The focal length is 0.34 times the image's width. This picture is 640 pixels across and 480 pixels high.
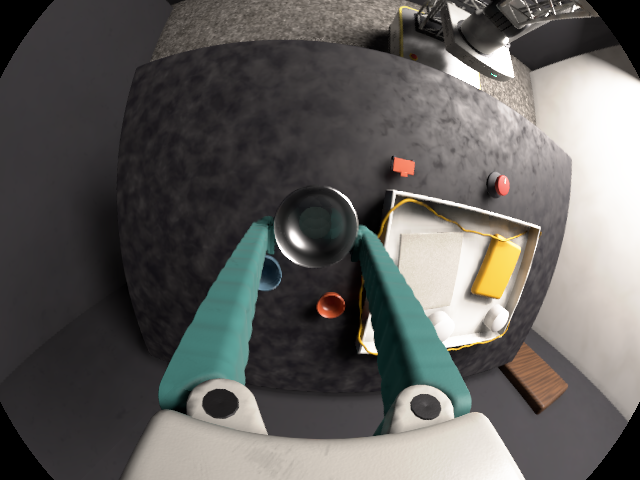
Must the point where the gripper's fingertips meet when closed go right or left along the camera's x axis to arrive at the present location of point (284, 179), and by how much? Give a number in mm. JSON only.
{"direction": "left", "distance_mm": 68}

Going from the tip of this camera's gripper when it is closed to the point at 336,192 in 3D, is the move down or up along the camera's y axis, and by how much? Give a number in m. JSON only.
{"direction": "up", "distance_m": 0.053}

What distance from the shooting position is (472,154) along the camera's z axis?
1.432ft

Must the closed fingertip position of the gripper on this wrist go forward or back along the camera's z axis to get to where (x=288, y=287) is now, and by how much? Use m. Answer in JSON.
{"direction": "forward", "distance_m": 0.209}

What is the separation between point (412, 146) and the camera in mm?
434

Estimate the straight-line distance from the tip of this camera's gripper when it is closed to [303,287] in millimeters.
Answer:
243

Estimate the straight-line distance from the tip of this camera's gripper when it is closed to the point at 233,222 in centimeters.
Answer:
25.5

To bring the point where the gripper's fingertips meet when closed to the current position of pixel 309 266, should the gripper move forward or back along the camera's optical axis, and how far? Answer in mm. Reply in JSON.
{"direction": "back", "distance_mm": 31}

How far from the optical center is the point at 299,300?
52.2 centimetres

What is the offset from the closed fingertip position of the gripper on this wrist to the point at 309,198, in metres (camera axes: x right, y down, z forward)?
(-0.006, -0.053, -0.017)

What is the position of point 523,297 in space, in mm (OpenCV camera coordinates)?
(807, 228, 564)

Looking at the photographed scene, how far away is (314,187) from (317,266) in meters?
0.098

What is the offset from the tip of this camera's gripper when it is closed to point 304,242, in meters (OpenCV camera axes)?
(-0.013, 0.006, 0.000)

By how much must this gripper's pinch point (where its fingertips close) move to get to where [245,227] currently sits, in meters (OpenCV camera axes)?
(-0.161, -0.026, 0.169)

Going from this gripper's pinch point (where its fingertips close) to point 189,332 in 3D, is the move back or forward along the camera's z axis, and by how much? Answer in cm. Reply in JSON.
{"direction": "back", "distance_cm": 23.8}

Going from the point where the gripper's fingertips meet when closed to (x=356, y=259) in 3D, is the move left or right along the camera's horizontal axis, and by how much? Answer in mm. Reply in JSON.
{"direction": "right", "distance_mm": 56}

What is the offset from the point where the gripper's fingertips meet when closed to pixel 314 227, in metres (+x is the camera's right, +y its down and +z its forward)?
(0.001, -0.015, -0.001)

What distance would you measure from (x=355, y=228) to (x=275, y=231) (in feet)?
0.323

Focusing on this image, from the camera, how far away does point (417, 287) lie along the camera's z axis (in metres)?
0.510

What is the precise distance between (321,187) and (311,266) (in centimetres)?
9.9
